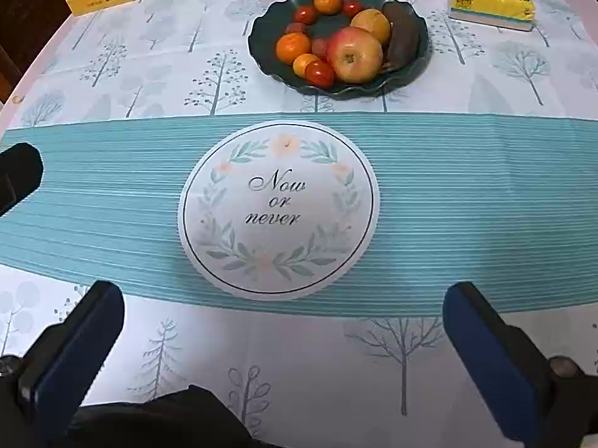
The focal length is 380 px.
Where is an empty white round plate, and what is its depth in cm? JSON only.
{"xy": [279, 209], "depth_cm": 37.6}
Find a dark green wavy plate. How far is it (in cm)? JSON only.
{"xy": [419, 43], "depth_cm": 45.0}
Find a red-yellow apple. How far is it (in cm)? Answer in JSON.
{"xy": [355, 55], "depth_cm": 41.1}
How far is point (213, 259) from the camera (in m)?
0.36
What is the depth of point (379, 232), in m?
0.35
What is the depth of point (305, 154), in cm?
40.8
